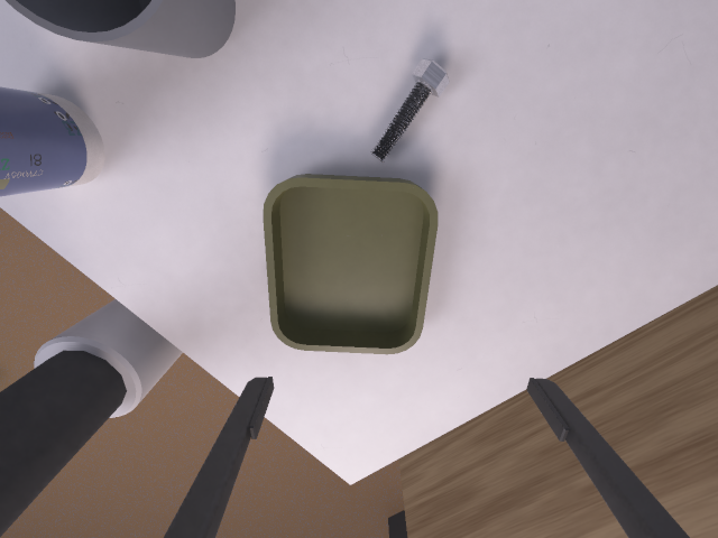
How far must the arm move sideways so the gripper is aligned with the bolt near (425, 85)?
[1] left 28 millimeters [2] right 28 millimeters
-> [2] right 28 millimeters
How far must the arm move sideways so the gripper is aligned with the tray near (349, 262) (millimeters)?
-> left 19 millimeters
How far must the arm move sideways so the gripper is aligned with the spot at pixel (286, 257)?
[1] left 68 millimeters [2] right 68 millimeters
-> [1] left 68 millimeters
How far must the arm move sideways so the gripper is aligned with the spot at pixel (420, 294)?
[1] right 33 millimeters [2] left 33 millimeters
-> [1] right 33 millimeters
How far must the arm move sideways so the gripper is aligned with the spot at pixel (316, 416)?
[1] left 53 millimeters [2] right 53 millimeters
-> [1] left 53 millimeters
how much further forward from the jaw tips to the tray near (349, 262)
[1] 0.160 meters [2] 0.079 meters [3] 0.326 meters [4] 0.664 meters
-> [1] 0.160 meters
